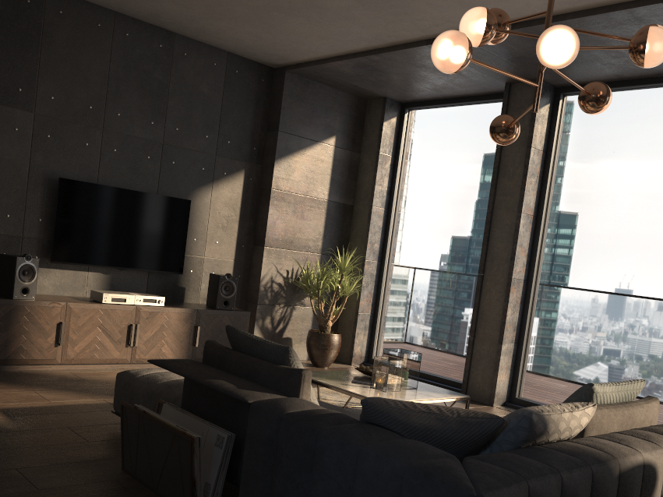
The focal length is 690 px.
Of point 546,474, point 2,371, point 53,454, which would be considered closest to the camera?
point 546,474

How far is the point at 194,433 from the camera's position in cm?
288

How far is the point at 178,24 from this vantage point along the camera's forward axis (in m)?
6.32

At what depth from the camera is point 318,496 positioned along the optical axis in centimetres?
231

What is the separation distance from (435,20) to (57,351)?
154 inches

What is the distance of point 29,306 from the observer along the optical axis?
17.4 feet

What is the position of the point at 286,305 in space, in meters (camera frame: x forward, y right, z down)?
(7.43, -0.49, 0.62)

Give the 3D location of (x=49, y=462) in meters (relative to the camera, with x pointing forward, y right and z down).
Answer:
(3.33, -1.39, 1.05)

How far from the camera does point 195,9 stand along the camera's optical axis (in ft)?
19.2

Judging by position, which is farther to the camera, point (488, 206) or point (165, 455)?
point (488, 206)

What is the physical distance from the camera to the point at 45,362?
5.41m

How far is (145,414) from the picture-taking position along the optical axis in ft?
10.3

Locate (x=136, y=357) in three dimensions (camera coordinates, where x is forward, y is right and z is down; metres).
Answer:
(5.93, -1.69, 0.94)

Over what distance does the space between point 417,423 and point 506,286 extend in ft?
13.6

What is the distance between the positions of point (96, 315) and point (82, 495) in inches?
114

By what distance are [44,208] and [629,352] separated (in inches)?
200

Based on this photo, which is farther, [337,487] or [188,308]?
[188,308]

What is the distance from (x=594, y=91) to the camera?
4.08 meters

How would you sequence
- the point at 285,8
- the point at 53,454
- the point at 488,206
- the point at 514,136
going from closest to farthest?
the point at 53,454
the point at 514,136
the point at 285,8
the point at 488,206

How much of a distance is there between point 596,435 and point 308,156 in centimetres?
510

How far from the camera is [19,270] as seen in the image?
17.3 feet

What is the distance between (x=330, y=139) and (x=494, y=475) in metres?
5.96

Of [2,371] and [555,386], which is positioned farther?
[555,386]
